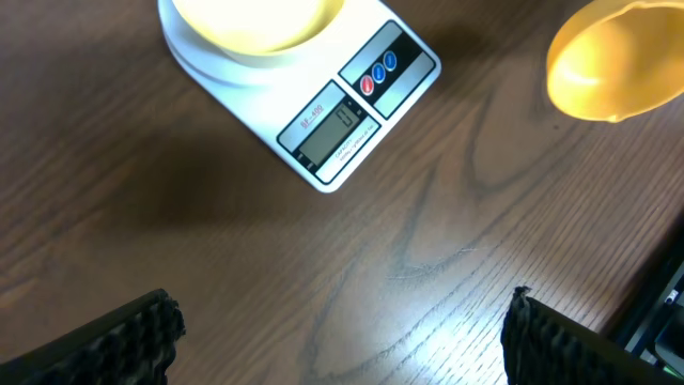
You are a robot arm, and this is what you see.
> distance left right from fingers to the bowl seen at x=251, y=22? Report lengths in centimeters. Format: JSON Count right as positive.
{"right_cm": -7.1}
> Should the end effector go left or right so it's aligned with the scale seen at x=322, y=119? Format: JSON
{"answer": "left"}
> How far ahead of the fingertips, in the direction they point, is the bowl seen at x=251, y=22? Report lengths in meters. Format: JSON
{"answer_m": 0.223}
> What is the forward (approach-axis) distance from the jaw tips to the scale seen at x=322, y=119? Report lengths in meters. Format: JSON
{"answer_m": 0.202}
